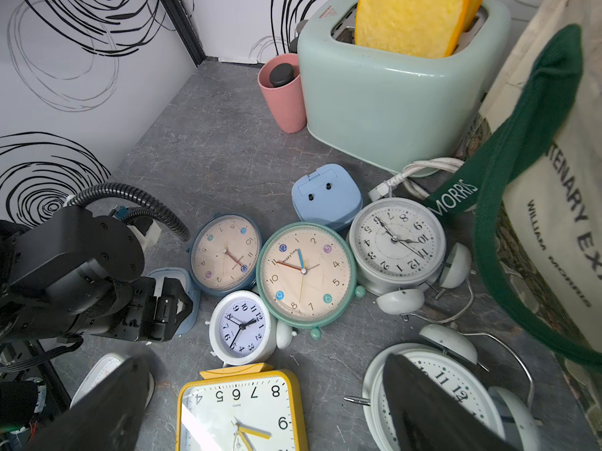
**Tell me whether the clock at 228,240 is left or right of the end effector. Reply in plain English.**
The clock at 228,240 is positioned to the gripper's left.

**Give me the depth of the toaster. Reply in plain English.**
In camera coordinates, the toaster has a depth of 11.6 inches.

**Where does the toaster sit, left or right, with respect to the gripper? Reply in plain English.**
To center on the toaster, the arm must translate right.

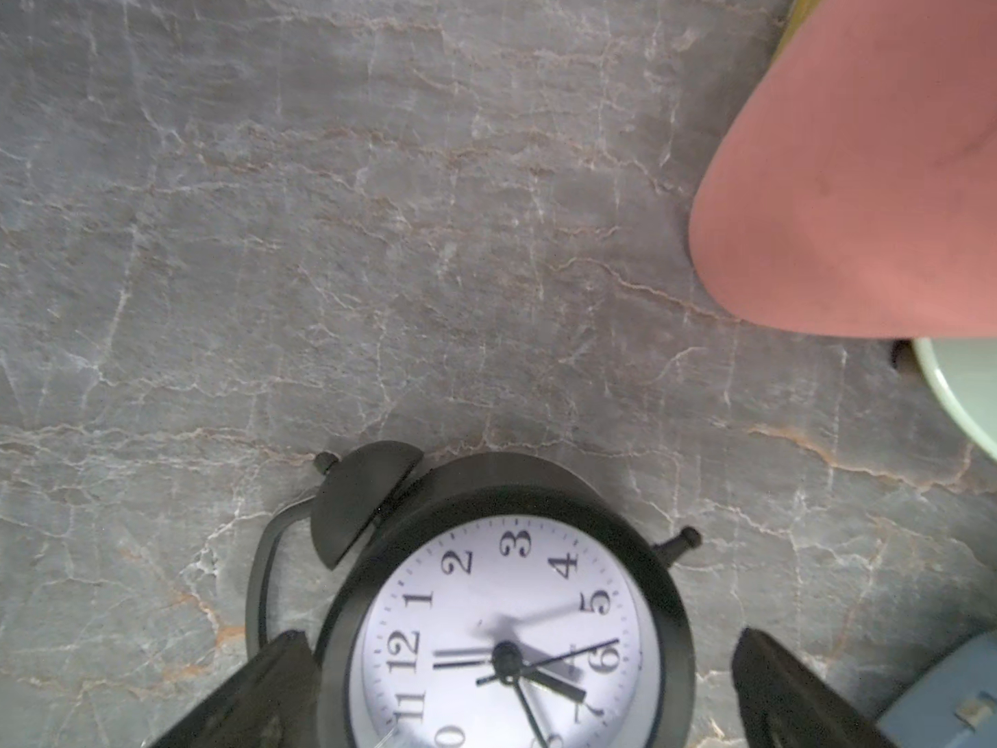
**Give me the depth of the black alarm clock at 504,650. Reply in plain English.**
In camera coordinates, the black alarm clock has a depth of 4.2 inches.

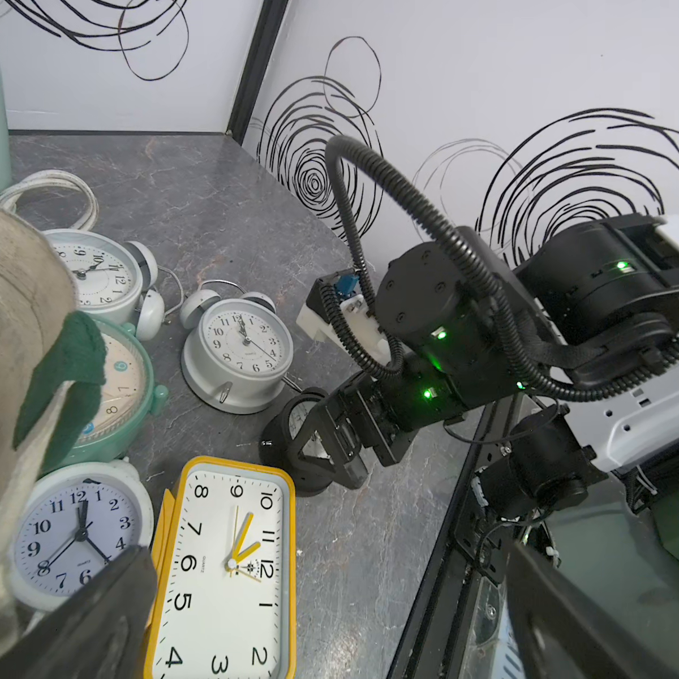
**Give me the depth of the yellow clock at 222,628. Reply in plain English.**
In camera coordinates, the yellow clock at 222,628 has a depth of 10.1 inches.

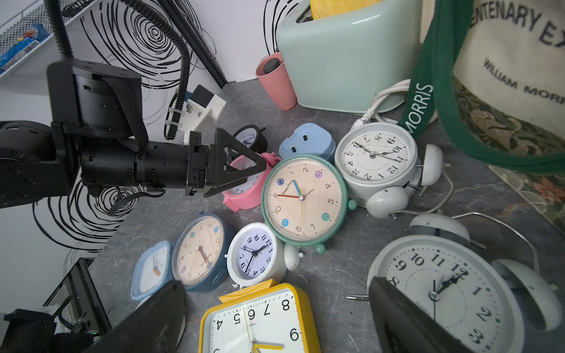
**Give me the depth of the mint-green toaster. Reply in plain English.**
In camera coordinates, the mint-green toaster has a depth of 11.7 inches.

